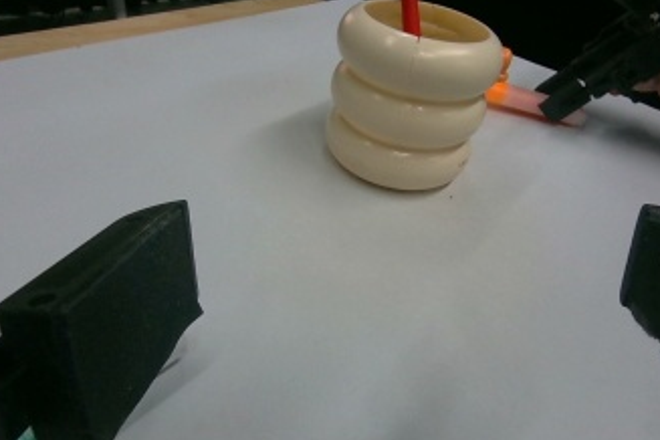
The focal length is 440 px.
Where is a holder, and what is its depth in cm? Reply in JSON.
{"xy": [414, 101], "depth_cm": 25.1}
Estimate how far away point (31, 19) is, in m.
1.756
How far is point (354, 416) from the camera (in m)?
0.172
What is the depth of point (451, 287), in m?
0.234
